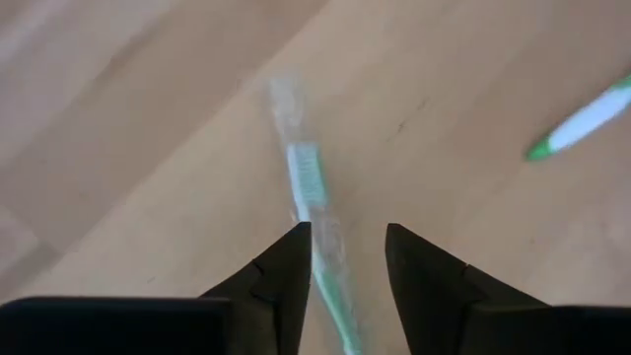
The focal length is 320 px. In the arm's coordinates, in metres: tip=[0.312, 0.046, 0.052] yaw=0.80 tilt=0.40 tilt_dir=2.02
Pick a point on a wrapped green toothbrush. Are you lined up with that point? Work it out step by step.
Wrapped green toothbrush: pixel (308, 177)
Where the gripper would land: (321, 220)
Offset right in the image: about -0.007 m
Offset up in the image: about 0.023 m
Image right, in the arm's axes = (cos(yaw), sin(yaw)) = (cos(0.80), sin(0.80)) = (0.697, 0.717)
Image up, in the arm's axes = (-sin(yaw), cos(yaw)) = (-0.717, 0.697)
Move = offset right * image right + offset up * image up = -0.007 * (0.697, 0.717) + 0.023 * (-0.717, 0.697) = (-0.021, 0.011) m
Goal = tip + move = (0.312, 0.046) + (-0.021, 0.011) = (0.291, 0.057) m
Distance to move = sqrt((-0.021)^2 + 0.011^2) = 0.024 m
Lined up (within 0.02 m)? 0.024 >= 0.02, so no
